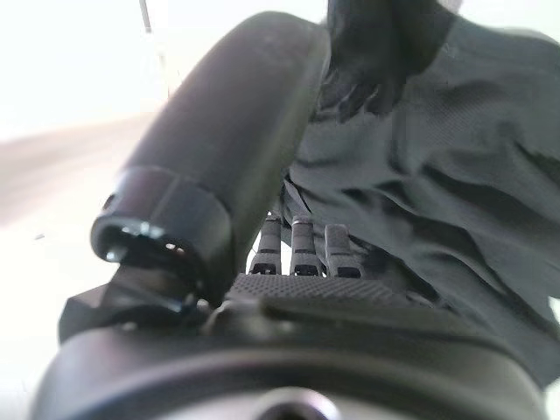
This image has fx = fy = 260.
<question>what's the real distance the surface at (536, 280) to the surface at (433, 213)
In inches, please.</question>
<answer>About 3.6 in apart.</answer>
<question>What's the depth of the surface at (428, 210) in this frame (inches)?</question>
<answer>10.1 in, roughly.</answer>
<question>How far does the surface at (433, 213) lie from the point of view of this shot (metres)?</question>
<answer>Around 0.254 m.</answer>
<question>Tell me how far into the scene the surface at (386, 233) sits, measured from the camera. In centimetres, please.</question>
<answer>I'd say 29.5 cm.</answer>
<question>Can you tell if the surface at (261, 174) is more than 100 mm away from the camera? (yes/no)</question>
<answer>No</answer>
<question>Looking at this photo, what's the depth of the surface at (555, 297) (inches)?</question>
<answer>It's roughly 8.3 in from the lens.</answer>
